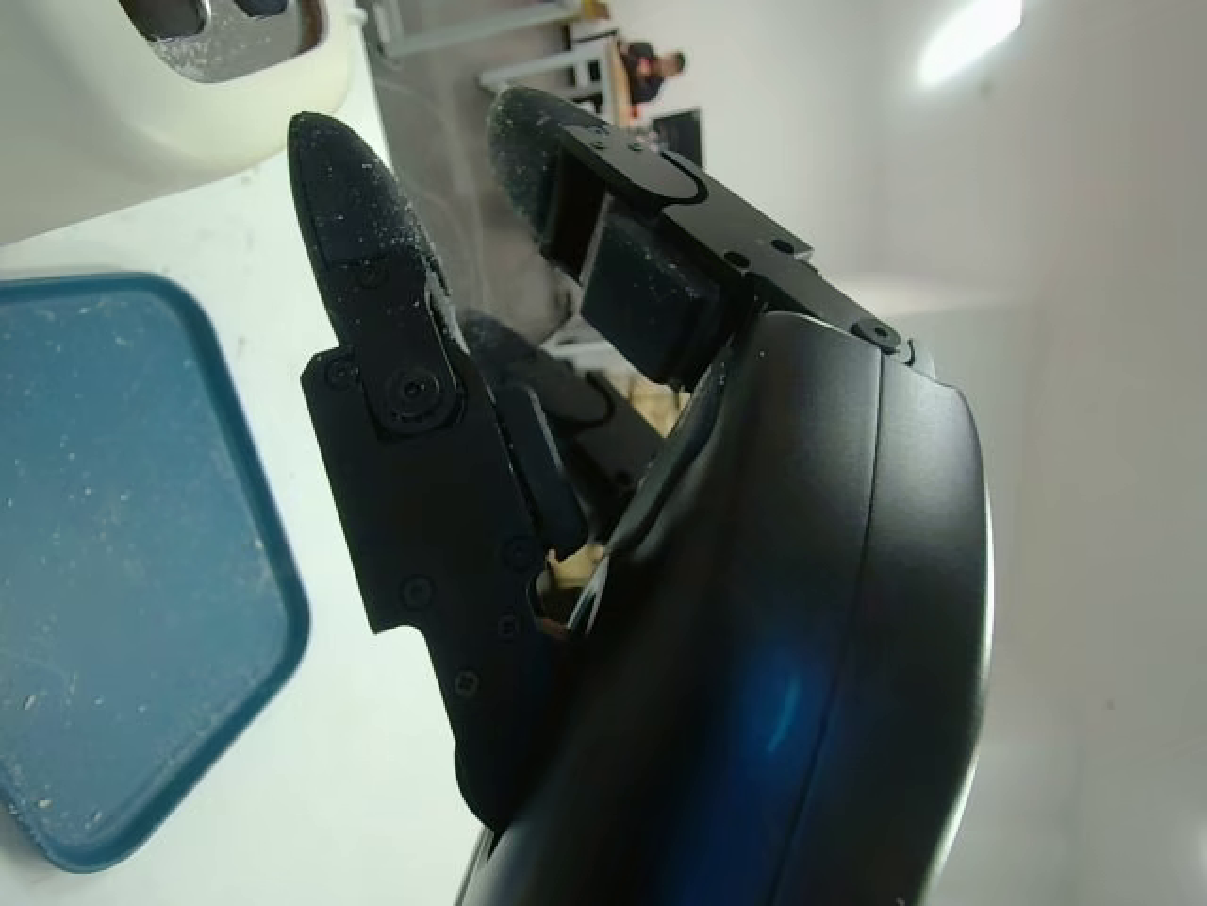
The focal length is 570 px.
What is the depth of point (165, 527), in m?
0.282
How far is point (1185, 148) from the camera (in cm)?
217.4
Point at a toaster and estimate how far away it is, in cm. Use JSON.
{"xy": [170, 95], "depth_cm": 11.8}
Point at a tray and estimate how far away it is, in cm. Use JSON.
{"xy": [115, 569], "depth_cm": 25.7}
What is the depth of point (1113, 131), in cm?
247.0
